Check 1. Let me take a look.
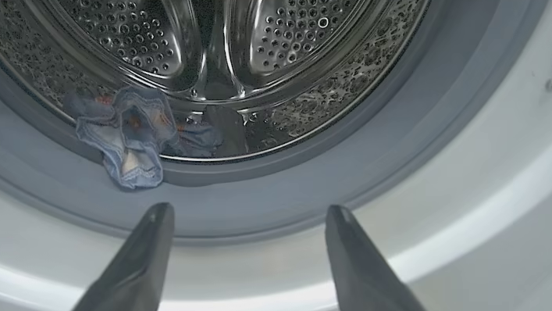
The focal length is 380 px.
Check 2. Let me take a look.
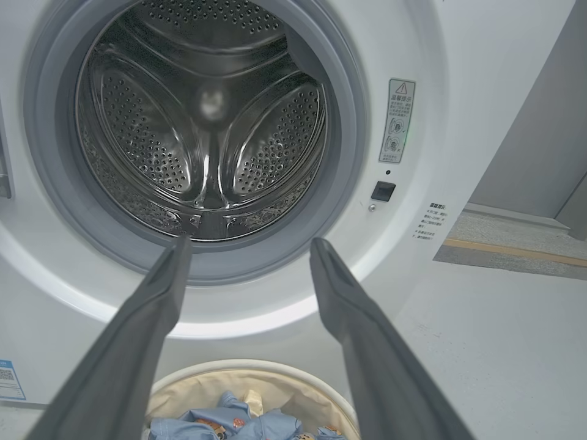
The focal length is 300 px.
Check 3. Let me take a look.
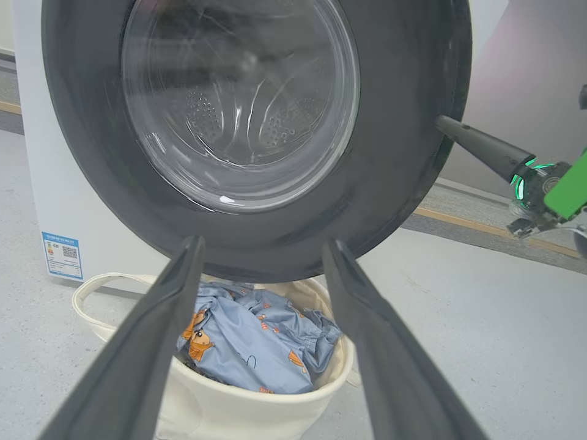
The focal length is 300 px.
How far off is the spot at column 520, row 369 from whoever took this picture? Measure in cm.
Somewhere near 80.6 cm.
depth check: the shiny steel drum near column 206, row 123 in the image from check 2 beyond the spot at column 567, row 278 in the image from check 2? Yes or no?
No.
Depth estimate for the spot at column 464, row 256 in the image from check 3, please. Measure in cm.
123.7 cm.
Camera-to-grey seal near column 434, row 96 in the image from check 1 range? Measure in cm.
21.8 cm from the camera.
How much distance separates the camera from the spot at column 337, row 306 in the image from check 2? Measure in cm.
Its depth is about 8.2 cm.
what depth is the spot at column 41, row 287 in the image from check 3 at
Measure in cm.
About 59.0 cm.
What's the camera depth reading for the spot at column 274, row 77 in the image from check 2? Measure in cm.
Its depth is about 55.6 cm.
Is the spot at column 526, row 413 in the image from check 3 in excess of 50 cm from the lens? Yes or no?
Yes.
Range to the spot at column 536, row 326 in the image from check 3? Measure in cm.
98.5 cm or so.
